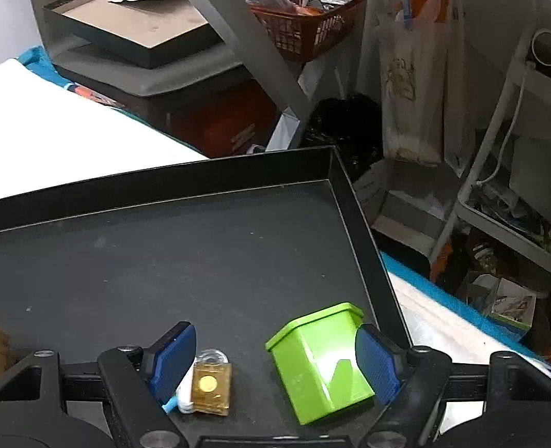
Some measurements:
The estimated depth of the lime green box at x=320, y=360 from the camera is 0.171 m.
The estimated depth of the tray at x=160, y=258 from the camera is 0.262 m.
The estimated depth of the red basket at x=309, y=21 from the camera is 0.455 m.
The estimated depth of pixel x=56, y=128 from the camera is 0.381 m.
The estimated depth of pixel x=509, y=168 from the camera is 0.552 m.
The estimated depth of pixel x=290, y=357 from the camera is 0.181 m.
